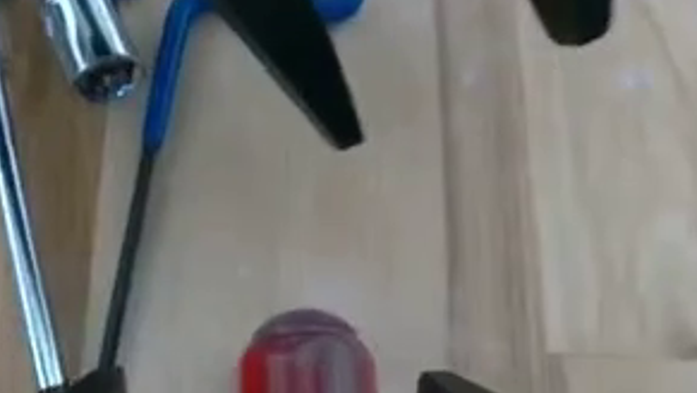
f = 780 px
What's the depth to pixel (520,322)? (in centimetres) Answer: Estimated at 15.8 centimetres.
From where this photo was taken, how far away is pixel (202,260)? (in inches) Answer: Somewhere near 5.9 inches.
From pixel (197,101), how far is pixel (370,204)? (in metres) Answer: 0.042 metres
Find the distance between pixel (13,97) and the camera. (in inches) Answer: 6.2 inches.
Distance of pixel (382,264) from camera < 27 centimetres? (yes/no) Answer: yes
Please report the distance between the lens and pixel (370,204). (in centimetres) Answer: Roughly 16.2 centimetres from the viewpoint.
